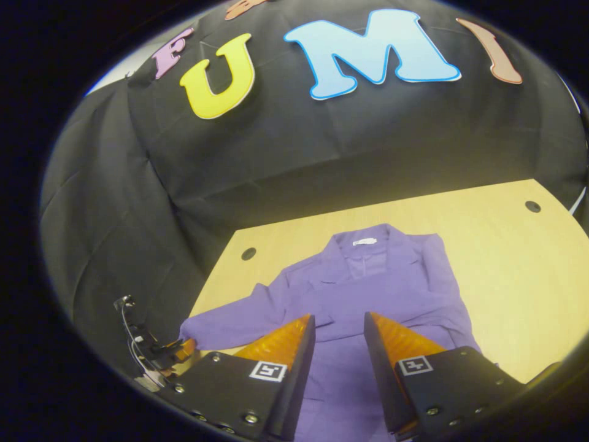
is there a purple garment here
Yes
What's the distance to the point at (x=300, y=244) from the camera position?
54.2 centimetres
